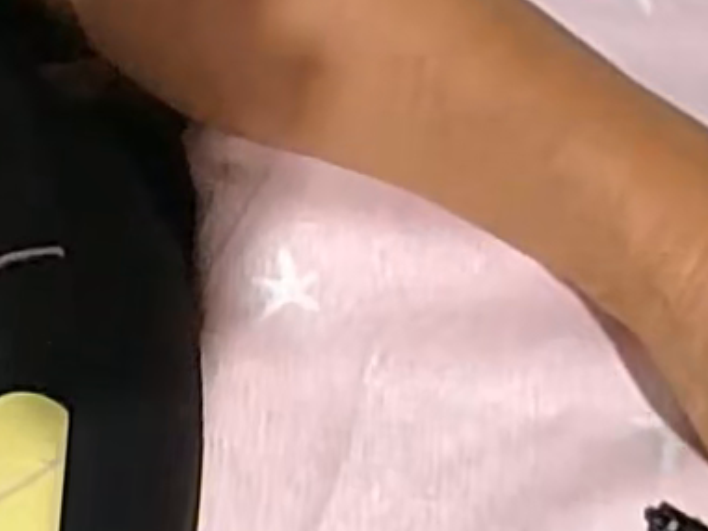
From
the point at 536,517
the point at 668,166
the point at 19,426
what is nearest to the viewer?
the point at 19,426

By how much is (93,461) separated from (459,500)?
4.01 inches

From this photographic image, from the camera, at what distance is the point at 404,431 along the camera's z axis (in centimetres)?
31.9

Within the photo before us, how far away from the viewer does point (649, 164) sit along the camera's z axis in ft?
0.925

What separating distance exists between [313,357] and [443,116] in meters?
0.078

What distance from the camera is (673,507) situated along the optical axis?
32.0cm

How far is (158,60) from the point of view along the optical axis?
0.308 meters

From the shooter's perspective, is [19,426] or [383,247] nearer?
[19,426]

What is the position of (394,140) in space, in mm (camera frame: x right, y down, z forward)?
(10, -32, 297)

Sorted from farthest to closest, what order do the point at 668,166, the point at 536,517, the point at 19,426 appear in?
the point at 536,517 → the point at 668,166 → the point at 19,426

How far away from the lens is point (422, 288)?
1.087 feet

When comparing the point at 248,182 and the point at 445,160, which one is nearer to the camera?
the point at 445,160

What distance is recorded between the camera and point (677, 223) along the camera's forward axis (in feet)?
0.908

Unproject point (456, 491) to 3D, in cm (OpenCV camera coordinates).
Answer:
(2.7, 5.9, 31.6)

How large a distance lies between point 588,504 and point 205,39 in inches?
6.23

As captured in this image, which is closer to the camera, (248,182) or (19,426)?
(19,426)

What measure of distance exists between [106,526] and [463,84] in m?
0.157

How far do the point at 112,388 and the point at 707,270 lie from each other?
16.2 centimetres

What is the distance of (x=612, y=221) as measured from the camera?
27.8cm

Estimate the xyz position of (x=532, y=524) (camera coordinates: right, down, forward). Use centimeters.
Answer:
(4.6, 6.8, 31.5)

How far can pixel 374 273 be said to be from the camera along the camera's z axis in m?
0.330

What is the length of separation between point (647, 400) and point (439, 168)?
9.0cm

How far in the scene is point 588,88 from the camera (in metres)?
0.291
